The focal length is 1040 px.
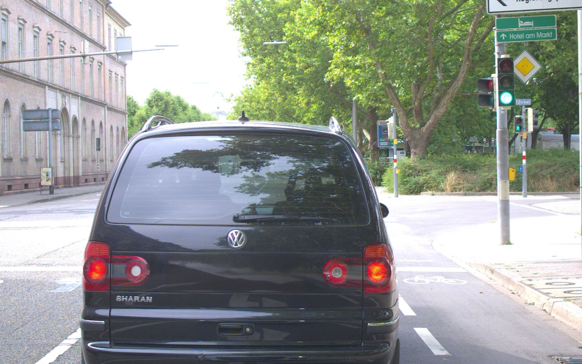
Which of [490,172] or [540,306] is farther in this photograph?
[490,172]

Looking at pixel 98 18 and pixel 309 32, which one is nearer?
pixel 309 32

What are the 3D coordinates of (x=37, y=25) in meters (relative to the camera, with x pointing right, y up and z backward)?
(-13.02, 7.84, -53.83)

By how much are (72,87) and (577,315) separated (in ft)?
179

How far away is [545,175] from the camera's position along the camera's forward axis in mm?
38786

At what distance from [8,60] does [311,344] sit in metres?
45.2

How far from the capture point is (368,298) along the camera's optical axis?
5.20 metres

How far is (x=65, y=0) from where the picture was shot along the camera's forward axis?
60544 mm

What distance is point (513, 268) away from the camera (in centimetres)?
1352

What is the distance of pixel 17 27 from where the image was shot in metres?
50.2

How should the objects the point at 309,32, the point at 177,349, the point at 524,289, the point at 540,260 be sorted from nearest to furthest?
the point at 177,349, the point at 524,289, the point at 540,260, the point at 309,32

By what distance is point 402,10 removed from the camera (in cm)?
4504

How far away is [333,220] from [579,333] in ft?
16.3

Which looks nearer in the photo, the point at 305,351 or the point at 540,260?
the point at 305,351

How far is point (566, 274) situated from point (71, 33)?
5308 cm

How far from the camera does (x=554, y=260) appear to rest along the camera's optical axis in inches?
574

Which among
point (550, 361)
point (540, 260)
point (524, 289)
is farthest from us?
point (540, 260)

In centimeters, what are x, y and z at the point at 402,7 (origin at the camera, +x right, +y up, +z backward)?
(490, 734, -4491)

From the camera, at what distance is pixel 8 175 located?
156 ft

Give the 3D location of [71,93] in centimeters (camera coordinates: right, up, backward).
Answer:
(-1294, 499, -6194)

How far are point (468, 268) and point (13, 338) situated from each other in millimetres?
7590

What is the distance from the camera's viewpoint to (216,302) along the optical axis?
16.8 ft

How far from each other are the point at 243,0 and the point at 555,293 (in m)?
52.2
